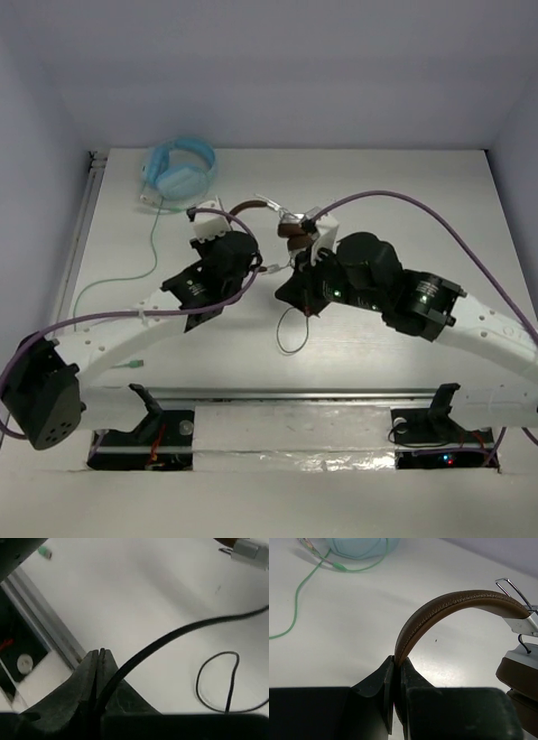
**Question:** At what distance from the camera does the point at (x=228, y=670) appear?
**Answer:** 14.9 inches

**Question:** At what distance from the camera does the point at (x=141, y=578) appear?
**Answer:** 17.1 inches

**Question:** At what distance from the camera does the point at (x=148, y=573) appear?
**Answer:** 16.9 inches

